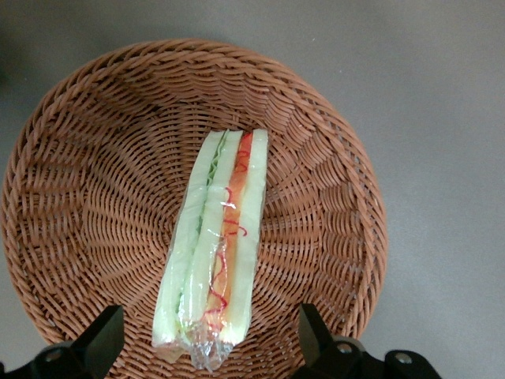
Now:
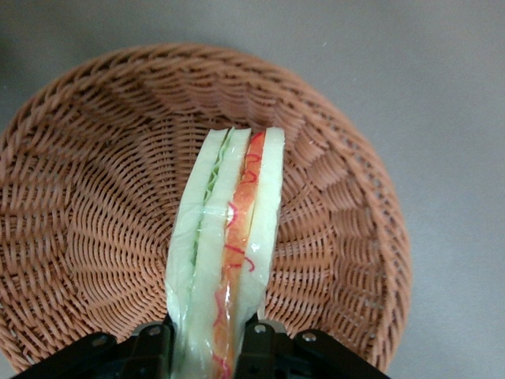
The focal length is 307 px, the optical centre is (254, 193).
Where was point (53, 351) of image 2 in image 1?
[72, 317]
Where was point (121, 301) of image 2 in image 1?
[131, 272]
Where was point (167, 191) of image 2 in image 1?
[173, 171]
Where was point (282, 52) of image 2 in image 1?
[276, 47]
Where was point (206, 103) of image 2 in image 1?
[208, 92]
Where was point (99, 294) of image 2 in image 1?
[111, 267]
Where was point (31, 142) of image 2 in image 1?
[54, 126]
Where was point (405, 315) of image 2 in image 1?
[382, 277]
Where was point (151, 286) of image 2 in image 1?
[159, 258]
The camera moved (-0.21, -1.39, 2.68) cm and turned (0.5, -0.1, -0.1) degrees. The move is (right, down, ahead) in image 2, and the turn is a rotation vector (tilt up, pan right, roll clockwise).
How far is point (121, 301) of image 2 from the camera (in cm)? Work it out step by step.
In image 1: (131, 272)
Lens distortion: small
With the camera's turn undone = (131, 272) rotated by (-0.5, 0.1, 0.1) degrees = (131, 275)
Disparity in y = 275 - 301 = -26 px
Pixels from centre = 275 - 193 = 82 px
Depth = (focal length * move down - pixels from centre * move ahead) / disparity = (307 * (-1.39) - 82 * 2.68) / (-26) = (-426.73 - 219.76) / (-26) = -646.49 / (-26) = 24.9 cm
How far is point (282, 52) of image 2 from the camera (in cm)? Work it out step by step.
In image 1: (276, 47)
Lens distortion: small
With the camera's turn undone = (276, 47) rotated by (-0.5, 0.1, 0.1) degrees = (277, 50)
Disparity in x = 277 - 282 = -5 px, too small to triangulate
Estimated depth ~ 22.2 cm
